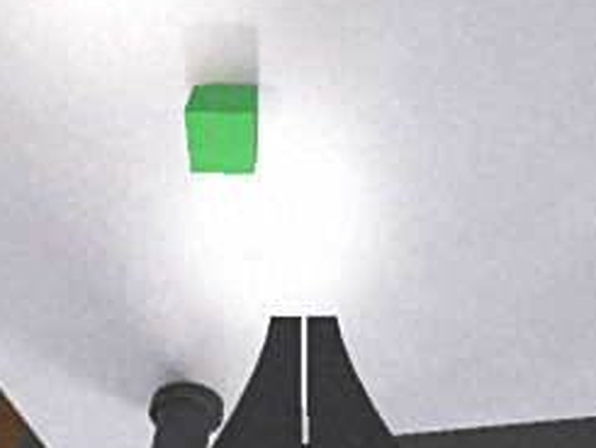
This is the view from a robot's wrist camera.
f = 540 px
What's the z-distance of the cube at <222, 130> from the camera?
That's 400 mm.

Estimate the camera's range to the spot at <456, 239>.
It's 514 mm away.

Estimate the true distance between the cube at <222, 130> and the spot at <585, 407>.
About 573 mm, straight-line.

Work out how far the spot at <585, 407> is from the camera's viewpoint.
Estimated at 657 mm.

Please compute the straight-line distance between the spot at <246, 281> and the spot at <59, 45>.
259 mm or so.

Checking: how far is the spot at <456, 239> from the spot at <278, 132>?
Around 199 mm.

